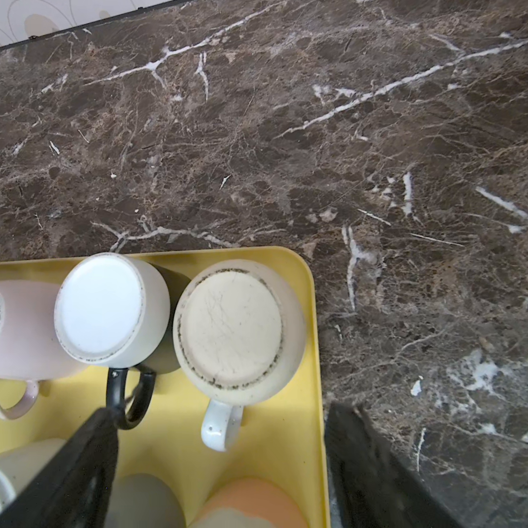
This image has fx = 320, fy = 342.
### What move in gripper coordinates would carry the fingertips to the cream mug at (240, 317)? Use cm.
1cm to the right; 4cm down; 9cm forward

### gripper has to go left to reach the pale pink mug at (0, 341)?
Yes

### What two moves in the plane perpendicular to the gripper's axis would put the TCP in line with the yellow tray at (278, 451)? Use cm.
5cm to the right; 16cm down

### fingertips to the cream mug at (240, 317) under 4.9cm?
No

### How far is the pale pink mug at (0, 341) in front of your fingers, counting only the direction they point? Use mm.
108mm

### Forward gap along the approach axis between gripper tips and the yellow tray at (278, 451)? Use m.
0.09m

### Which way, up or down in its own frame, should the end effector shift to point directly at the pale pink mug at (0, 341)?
Down

